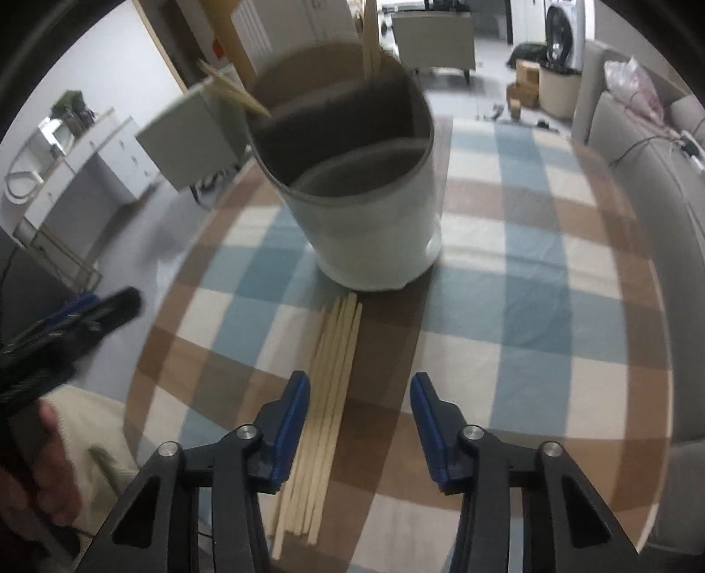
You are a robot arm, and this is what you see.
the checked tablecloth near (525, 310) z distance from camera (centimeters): 19
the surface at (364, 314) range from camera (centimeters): 22
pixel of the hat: Not in view.
